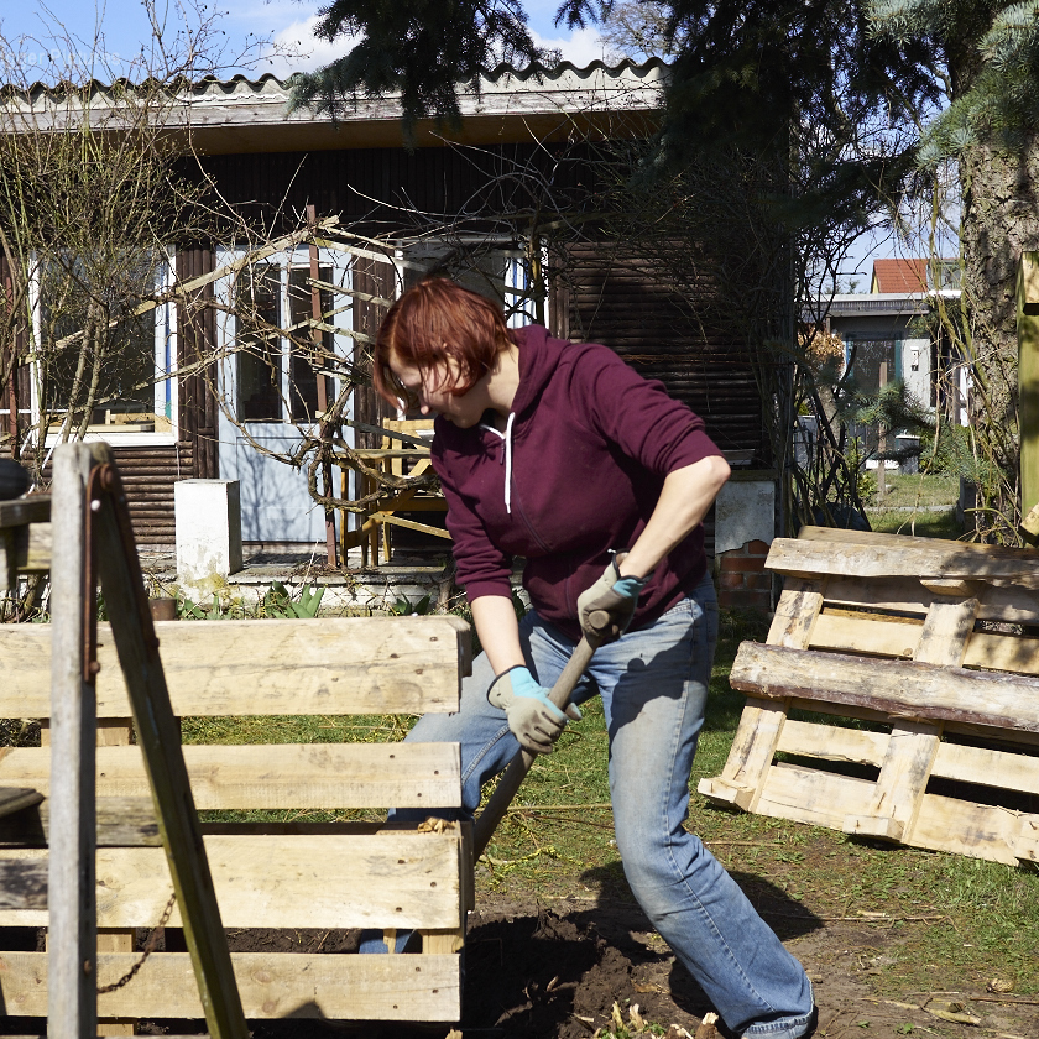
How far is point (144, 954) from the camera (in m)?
2.576
